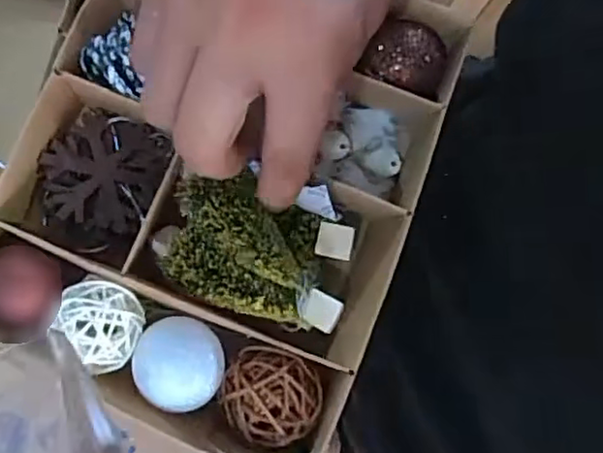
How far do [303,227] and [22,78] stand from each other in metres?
0.403

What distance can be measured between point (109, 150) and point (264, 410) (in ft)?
0.438

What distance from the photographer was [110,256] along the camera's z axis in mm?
284

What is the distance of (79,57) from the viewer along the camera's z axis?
278mm

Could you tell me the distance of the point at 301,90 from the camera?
0.688 feet

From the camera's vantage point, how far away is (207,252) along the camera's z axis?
0.263m

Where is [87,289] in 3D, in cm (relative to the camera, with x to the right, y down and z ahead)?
(-9.0, 2.6, 25.9)

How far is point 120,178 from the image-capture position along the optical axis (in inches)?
11.34

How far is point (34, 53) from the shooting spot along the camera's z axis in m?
0.556

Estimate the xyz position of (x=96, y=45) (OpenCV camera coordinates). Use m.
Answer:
(-0.094, -0.083, 0.277)

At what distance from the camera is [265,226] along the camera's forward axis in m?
0.260

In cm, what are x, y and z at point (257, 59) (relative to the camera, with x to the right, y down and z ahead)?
(-1.4, -5.3, 20.0)

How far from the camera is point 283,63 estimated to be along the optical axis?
0.201 metres

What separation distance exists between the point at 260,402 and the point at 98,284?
0.082 m

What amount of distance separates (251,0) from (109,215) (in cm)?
13.3

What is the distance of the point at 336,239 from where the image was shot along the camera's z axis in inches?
11.37
